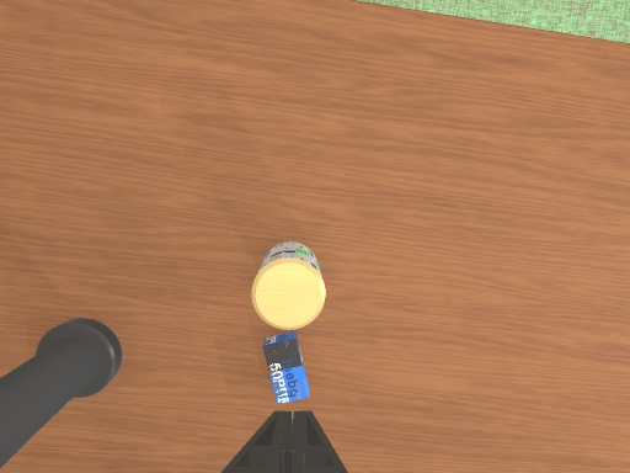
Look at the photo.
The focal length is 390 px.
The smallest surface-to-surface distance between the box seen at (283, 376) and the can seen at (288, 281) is 0.044 m.
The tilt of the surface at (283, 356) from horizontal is 0 degrees.
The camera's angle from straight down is 7 degrees.
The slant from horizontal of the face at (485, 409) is 0 degrees.
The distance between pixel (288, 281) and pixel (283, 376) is 0.166 m.
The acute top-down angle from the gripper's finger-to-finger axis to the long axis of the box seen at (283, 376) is 78 degrees.
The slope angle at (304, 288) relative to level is 0 degrees.
